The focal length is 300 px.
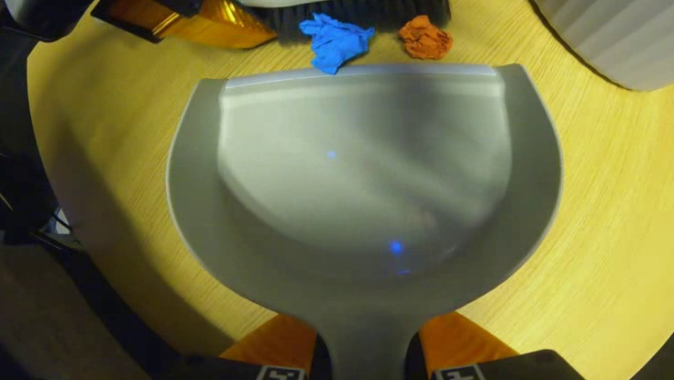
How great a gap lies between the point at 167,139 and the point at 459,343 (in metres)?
0.248

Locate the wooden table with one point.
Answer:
(650, 242)

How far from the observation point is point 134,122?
8.63 inches

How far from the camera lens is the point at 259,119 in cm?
17.1

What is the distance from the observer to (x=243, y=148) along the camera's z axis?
0.172m

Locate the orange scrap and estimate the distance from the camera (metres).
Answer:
(425, 38), 0.175 metres

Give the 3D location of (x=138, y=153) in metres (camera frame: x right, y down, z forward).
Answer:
(-0.178, -0.031, 0.216)

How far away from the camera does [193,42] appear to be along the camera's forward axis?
216mm

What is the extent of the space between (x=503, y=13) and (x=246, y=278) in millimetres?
292

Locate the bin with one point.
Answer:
(641, 4)

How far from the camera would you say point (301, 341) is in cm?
9.7

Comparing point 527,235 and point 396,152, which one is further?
point 396,152

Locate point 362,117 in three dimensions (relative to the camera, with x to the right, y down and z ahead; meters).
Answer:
(0.014, -0.047, 0.164)

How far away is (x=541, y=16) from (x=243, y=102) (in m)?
0.271

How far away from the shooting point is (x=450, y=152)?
15.5 centimetres

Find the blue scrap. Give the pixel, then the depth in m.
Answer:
(335,40), 0.169 m

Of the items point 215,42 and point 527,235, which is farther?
point 215,42

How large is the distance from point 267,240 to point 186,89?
0.163m

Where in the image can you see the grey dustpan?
[366, 178]

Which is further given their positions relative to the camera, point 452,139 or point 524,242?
point 452,139

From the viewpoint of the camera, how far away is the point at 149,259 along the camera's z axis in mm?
211

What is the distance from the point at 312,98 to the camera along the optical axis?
0.167 meters
